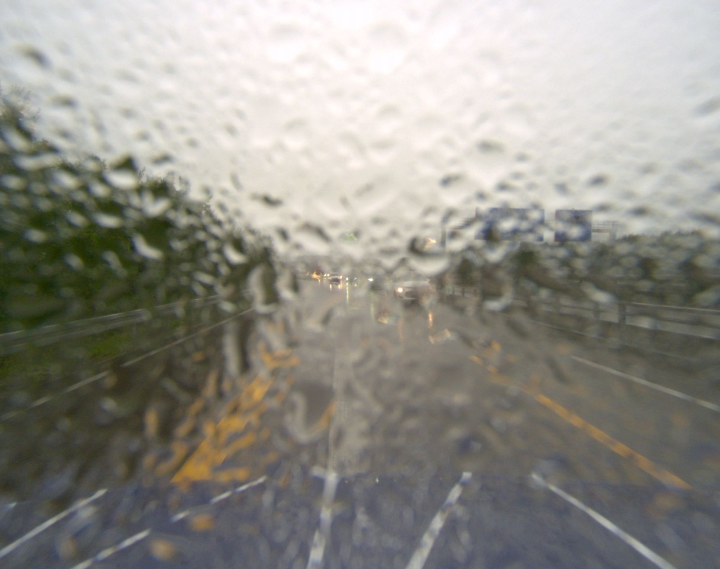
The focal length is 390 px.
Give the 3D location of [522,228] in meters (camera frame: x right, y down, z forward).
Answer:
(21.05, -7.37, 52.30)

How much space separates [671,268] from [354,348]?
52069 mm

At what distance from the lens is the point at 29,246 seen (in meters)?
10.2

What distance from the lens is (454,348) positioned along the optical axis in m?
8.35

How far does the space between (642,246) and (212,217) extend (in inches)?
2085

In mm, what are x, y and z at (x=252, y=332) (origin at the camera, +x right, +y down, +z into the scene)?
(-3171, 1403, 11166)

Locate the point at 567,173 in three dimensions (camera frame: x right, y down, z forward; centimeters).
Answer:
(2680, -1446, 5233)

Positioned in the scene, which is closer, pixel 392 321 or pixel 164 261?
pixel 392 321

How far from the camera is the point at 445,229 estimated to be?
170ft

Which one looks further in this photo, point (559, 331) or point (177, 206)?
point (177, 206)

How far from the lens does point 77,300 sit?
12571 mm

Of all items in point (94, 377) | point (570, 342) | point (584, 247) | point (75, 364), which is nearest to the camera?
point (94, 377)

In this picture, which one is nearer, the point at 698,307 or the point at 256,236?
the point at 698,307

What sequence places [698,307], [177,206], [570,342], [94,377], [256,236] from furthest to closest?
[256,236] > [177,206] > [698,307] > [570,342] > [94,377]

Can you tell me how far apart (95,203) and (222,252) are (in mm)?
15104

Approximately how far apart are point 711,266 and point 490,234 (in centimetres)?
2159

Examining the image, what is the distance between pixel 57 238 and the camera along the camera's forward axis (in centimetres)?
1115

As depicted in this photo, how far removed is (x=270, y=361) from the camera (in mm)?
7518

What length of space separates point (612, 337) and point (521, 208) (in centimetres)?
4805

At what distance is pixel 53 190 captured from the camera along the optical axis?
38.1 feet

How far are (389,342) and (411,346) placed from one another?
2.02ft

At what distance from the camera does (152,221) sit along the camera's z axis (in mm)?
16771

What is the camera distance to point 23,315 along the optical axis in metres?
10.2
